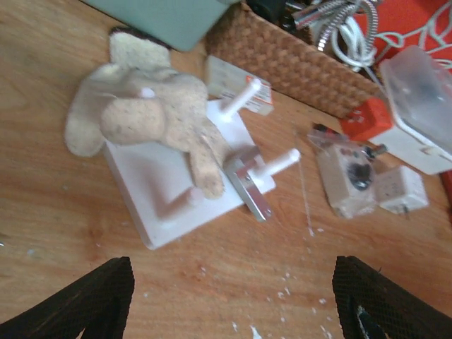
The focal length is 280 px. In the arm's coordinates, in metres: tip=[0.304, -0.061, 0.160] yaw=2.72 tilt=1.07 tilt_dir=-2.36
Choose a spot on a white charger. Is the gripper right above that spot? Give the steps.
White charger: at (399, 186)
Going straight down, the gripper lands at: (124, 299)
Offset right in the image ~ 0.375 m
Offset up in the image ~ 0.175 m
Image right, in the arm's axes = (cos(yaw), sin(yaw)) = (cos(2.72), sin(2.72)) = (-0.912, 0.409)
Image up, in the arm's axes = (-sin(yaw), cos(yaw)) = (-0.409, -0.912)
Move = offset right * image right + offset up * image up = 0.375 * (-0.912, 0.409) + 0.175 * (-0.409, -0.912) = (-0.414, -0.006) m
New position = tip + move = (0.304, -0.061) + (-0.414, -0.006) = (-0.110, -0.067) m
Distance to move = sqrt((-0.414)**2 + (-0.006)**2) = 0.414 m
Lined up (within 0.02 m)? 0.414 >= 0.02, so no
